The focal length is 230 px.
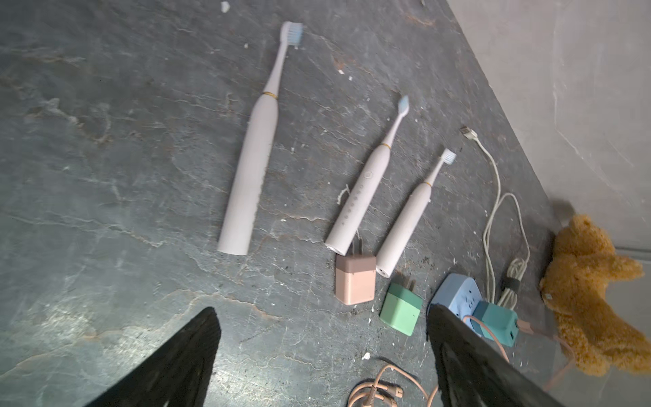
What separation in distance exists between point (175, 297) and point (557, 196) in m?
0.849

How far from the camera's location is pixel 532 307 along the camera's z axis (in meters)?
0.517

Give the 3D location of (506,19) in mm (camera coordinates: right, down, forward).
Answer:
(304, -275, 380)

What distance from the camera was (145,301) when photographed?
17.3cm

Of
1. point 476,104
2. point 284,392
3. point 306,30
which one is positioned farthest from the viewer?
point 476,104

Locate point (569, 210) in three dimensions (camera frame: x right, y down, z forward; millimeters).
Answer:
(666, 40, 618)

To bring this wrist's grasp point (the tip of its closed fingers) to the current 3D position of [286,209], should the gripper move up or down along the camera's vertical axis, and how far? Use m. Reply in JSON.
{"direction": "up", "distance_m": 0.036}

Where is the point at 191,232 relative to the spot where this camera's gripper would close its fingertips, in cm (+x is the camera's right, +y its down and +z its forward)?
(-11.2, -2.1, 9.5)

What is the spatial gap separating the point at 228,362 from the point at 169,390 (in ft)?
0.557

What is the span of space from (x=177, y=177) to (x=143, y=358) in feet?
0.429

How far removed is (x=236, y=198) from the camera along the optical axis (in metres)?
0.191

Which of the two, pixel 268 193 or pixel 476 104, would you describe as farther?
pixel 476 104

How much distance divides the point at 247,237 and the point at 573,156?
27.52 inches

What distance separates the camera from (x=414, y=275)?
1.063 ft

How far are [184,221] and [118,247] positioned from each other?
0.147 feet

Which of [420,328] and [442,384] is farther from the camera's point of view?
[420,328]

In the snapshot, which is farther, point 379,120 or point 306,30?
point 379,120

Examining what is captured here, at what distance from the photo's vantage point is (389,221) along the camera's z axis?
304 millimetres

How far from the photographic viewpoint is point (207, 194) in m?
0.197

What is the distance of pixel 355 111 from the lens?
0.283 meters

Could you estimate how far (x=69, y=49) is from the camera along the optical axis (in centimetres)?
15.8

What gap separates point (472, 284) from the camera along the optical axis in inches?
13.53

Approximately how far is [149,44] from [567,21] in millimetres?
558

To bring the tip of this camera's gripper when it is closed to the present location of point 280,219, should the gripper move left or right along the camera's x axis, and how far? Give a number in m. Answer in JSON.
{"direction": "left", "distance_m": 0.045}

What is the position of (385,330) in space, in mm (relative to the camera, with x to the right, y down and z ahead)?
(78, 164, 293)

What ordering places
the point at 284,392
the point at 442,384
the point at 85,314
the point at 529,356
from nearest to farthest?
the point at 442,384
the point at 85,314
the point at 284,392
the point at 529,356

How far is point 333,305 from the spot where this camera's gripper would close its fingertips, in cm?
17.4
